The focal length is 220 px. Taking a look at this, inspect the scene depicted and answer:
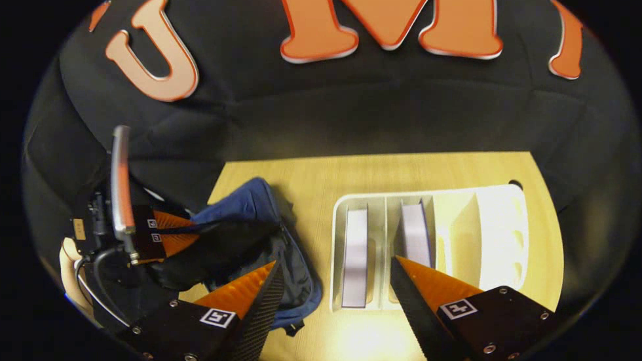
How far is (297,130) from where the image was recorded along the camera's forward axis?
50.4 cm

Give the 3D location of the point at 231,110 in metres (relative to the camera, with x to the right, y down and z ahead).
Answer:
(-0.202, -0.176, 0.415)

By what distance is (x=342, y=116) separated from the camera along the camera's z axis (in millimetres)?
447

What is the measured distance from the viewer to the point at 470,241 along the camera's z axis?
322 mm

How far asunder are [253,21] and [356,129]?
1.175ft

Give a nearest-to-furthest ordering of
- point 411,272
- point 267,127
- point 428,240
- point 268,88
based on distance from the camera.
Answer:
point 411,272
point 428,240
point 268,88
point 267,127

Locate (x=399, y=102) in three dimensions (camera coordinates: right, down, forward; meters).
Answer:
(0.162, -0.182, 0.382)

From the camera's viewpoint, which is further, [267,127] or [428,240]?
[267,127]

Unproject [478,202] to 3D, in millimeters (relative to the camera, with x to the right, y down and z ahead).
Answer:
(295, 51, 309)

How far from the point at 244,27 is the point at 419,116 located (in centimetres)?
41.0

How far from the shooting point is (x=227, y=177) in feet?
2.170

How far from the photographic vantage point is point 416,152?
580 mm

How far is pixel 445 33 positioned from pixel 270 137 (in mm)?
481

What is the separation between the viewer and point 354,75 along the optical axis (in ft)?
1.084

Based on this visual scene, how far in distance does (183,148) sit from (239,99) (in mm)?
252

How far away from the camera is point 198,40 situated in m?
0.235

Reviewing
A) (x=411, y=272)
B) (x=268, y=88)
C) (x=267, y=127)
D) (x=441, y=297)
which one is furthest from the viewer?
(x=267, y=127)

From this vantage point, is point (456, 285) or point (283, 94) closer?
point (456, 285)

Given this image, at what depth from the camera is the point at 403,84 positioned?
0.335 metres

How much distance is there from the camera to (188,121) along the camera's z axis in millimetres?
416

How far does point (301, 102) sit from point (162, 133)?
37.5 centimetres

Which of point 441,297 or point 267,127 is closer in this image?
point 441,297

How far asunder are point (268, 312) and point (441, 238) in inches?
18.82
